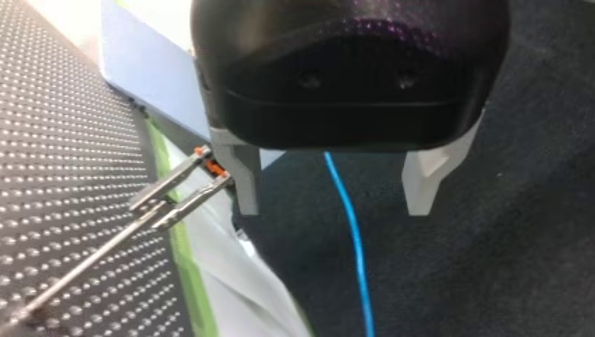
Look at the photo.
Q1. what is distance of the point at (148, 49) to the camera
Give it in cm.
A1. Roughly 106.1 cm from the viewpoint.

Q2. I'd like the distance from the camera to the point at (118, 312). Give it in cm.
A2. 37.2 cm, roughly.

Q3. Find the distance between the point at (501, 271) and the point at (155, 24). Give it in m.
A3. 1.311 m

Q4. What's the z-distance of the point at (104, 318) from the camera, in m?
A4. The depth is 0.352 m.

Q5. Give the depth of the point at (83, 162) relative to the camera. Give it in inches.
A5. Roughly 19.8 in.

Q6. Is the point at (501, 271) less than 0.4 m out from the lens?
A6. no

